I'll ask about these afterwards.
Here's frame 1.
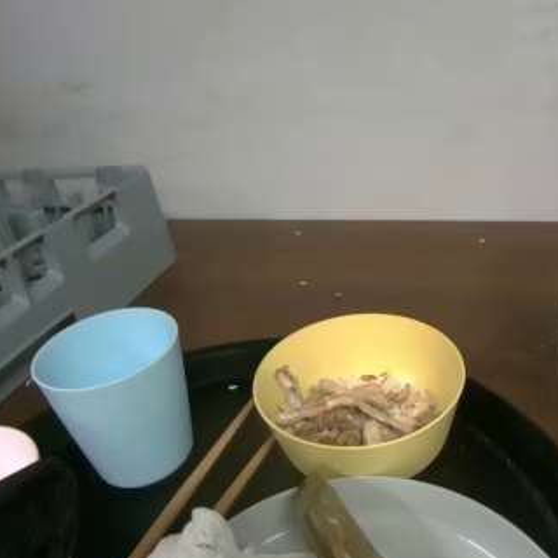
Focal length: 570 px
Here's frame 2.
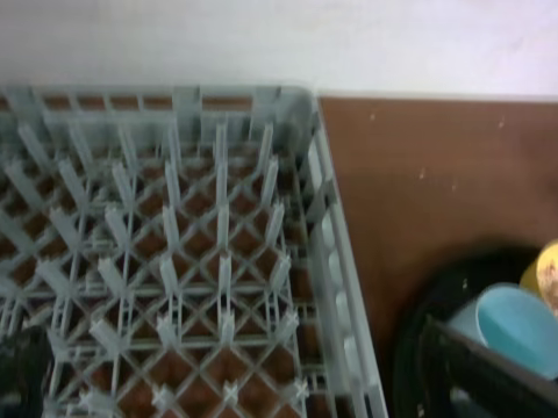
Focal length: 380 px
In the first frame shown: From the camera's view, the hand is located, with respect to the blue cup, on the right.
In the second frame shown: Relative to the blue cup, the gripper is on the left.
